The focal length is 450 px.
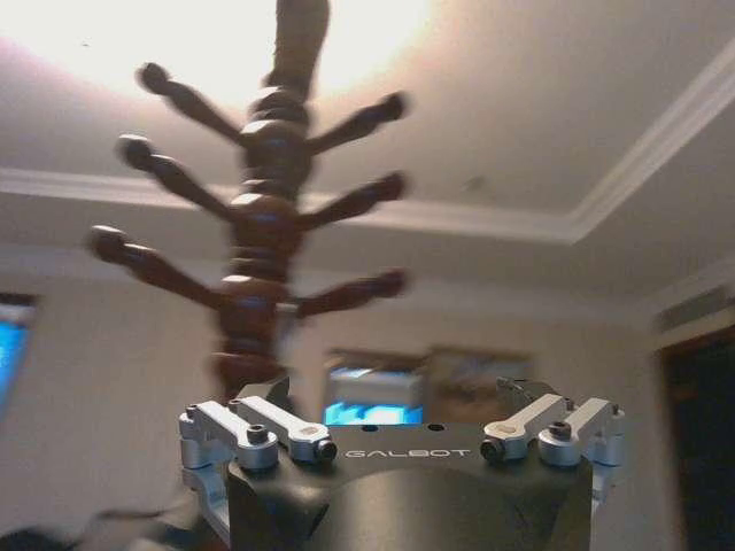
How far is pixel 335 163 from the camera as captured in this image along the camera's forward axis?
2.279 m

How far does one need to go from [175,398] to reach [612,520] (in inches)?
115.92

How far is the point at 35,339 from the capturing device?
3.029 m

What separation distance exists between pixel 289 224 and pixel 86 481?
311.4 cm

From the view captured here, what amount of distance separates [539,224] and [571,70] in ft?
3.477

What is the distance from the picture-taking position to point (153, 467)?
9.220 ft

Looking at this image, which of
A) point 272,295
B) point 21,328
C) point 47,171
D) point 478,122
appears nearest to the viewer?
point 272,295

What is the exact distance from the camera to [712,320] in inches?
107.40

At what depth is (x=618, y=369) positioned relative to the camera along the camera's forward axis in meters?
3.214

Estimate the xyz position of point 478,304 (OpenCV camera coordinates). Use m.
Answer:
(0.791, 0.163, 3.289)

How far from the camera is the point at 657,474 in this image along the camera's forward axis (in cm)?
298.0

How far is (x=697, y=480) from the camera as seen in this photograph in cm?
275.9

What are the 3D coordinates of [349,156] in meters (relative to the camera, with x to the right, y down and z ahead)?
(-0.096, -0.618, 2.227)

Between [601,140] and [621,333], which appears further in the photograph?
[621,333]

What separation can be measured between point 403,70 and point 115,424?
2.721 meters

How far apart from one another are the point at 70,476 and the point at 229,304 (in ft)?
10.308

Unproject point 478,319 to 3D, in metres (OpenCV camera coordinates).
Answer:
(0.785, 0.269, 3.262)

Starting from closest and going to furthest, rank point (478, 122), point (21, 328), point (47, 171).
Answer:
point (478, 122), point (47, 171), point (21, 328)

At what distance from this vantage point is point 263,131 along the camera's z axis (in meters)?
0.480

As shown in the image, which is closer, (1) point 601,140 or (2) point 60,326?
(1) point 601,140

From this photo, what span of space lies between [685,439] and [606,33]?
8.661ft

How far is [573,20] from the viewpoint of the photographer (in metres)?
1.431

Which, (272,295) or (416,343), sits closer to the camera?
(272,295)
